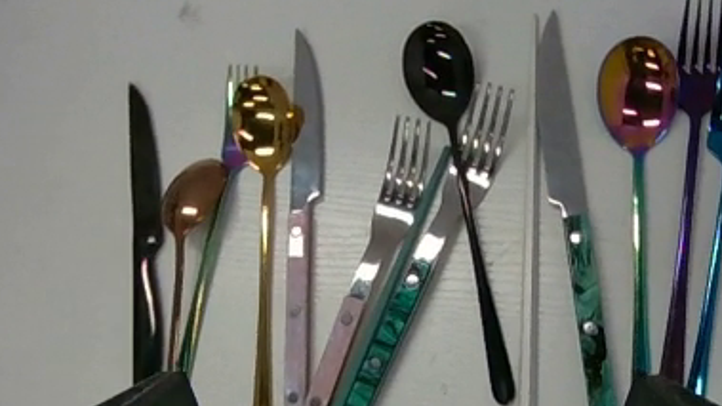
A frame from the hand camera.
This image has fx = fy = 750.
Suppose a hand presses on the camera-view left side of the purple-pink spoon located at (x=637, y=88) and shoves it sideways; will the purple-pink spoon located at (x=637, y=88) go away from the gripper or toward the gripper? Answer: Away from the gripper.
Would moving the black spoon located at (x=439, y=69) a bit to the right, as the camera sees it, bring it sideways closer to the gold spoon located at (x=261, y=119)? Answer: No.
